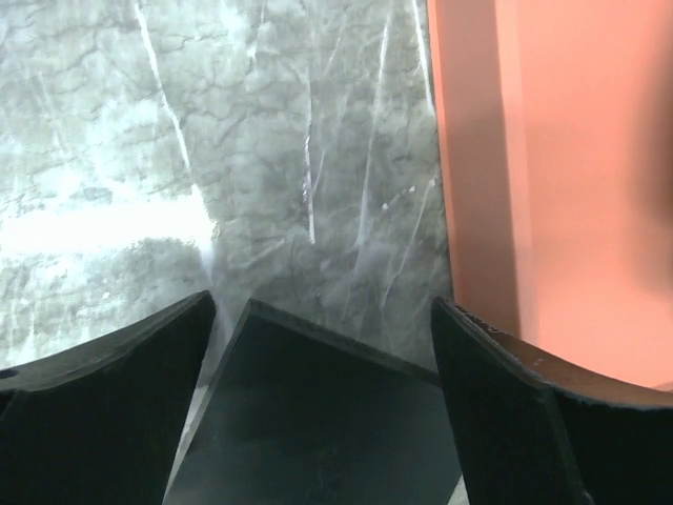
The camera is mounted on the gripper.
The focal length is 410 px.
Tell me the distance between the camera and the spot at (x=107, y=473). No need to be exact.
The camera sees the spot at (x=107, y=473) at a depth of 9 cm.
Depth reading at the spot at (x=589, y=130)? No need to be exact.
Measured from the camera, the spot at (x=589, y=130) is 16 cm away.
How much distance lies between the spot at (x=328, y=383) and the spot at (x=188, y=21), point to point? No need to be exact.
The vector from the spot at (x=328, y=383) to the spot at (x=188, y=21) has a length of 14 cm.
